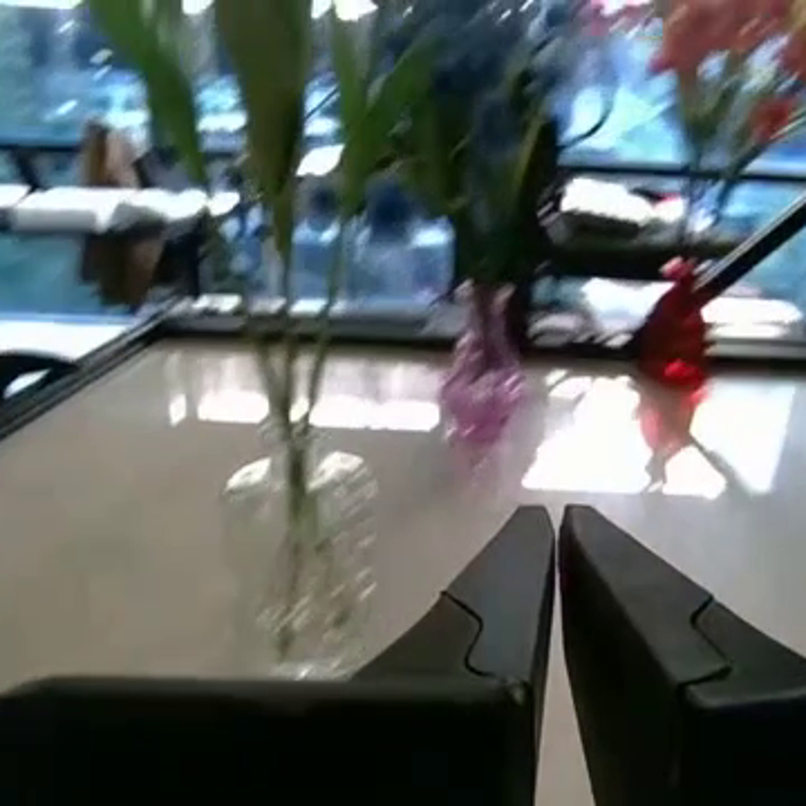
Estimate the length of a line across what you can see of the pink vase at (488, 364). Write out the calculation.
Actual size ≈ 5.2 cm
Edges: (453, 359), (519, 370)
Apparent size = sqrt((519 - 453)^2 + (370 - 359)^2) = 67 px
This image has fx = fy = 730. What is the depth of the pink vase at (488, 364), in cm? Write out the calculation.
Depth = focal length * actual size / apparent size = 730 * 5.2 / 67 = 56.7 cm
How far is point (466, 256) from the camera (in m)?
0.520
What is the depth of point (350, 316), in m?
0.779
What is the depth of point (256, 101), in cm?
24.7
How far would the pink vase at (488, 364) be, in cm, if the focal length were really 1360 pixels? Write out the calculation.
Depth = focal length * actual size / apparent size = 1360 * 5.2 / 67 = 105.6 cm
